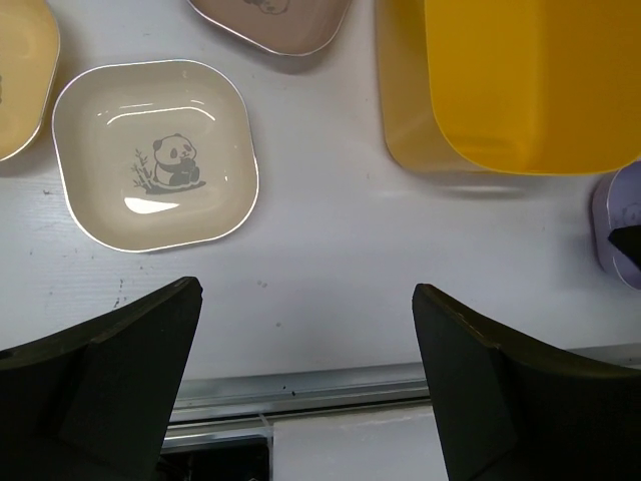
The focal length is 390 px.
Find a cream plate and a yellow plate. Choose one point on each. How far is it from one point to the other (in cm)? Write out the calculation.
Cream plate: pixel (154, 149), depth: about 33.2 cm
Yellow plate: pixel (30, 35), depth: about 30.4 cm
Gap across the image: about 11.9 cm
Depth gap = 33.2 - 30.4 = 2.8 cm
Total distance = sqrt(gap across the image^2 + depth gap^2) = sqrt(11.9^2 + 2.8^2) = 12.2 cm
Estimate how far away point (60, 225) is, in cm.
31.6
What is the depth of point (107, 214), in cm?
32.5
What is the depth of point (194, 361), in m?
0.344
